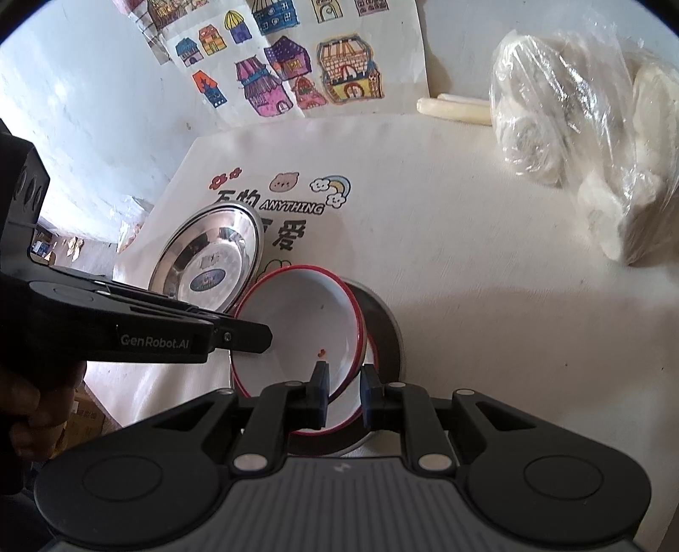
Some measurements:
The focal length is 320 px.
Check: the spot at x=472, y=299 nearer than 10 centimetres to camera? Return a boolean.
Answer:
False
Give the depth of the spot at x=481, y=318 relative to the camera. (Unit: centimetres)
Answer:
The spot at x=481, y=318 appears at a camera distance of 22.0 centimetres.
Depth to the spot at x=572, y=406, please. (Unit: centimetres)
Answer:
Measured from the camera, the spot at x=572, y=406 is 16.8 centimetres away.
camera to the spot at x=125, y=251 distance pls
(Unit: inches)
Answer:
The spot at x=125, y=251 has a depth from the camera of 16.7 inches.
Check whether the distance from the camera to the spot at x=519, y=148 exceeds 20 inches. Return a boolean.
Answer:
False
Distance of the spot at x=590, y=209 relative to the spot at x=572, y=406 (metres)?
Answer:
A straight line from the spot at x=572, y=406 to the spot at x=590, y=209 would be 0.147 metres long.
